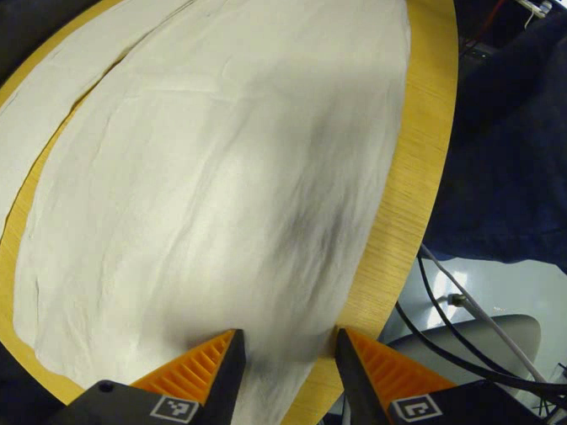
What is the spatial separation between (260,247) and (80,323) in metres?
0.139

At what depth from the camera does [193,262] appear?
13.4 centimetres

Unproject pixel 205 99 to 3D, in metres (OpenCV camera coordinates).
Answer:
(-0.051, -0.084, 0.156)

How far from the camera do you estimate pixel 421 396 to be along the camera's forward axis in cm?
5.9

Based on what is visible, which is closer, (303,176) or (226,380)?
(226,380)

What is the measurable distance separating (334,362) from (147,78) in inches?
9.85

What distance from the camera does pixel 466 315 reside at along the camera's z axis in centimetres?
84.3

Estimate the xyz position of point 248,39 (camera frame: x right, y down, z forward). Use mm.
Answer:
(-29, -155, 169)

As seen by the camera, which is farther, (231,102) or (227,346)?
(231,102)

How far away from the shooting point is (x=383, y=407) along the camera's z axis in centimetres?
6.1

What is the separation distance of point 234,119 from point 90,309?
16.4 cm

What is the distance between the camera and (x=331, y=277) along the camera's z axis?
130 millimetres

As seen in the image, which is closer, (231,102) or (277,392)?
(277,392)

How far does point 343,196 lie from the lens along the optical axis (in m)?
0.138

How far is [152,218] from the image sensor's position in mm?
140

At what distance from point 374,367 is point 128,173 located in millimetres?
177

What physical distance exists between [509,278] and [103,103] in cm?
144.5

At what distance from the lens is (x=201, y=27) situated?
177mm

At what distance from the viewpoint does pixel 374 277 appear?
129 millimetres

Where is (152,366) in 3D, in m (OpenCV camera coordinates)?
(-0.079, 0.102, 0.121)
